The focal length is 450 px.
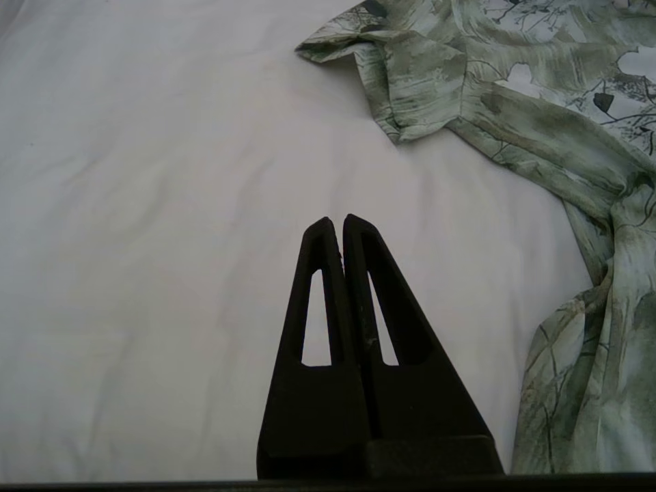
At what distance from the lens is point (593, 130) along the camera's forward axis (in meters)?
0.329

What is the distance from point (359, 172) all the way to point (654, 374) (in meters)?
0.223

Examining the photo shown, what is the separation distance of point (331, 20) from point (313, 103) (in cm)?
10.2

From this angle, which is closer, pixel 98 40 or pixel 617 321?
pixel 617 321

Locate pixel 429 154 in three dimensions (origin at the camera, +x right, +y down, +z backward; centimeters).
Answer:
(7.9, -7.1, -35.3)

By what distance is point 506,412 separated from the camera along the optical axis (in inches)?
10.14

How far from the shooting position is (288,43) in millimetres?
414

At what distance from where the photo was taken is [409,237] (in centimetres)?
31.7

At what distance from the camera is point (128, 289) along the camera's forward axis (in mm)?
292

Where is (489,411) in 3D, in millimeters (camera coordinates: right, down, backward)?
(94, 97, -262)

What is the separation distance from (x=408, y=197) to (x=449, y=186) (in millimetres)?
33

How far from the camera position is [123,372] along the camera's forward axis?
0.267 meters

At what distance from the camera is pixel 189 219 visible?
1.049ft

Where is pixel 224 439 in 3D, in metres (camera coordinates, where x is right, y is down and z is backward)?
(-0.061, 0.113, -0.253)

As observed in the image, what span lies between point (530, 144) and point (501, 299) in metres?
0.126

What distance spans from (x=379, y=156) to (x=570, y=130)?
0.460 ft

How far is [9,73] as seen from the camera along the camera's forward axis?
387 millimetres

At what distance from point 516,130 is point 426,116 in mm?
69

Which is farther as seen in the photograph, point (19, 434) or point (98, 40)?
point (98, 40)

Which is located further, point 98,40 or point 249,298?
point 98,40

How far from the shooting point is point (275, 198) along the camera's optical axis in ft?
1.088
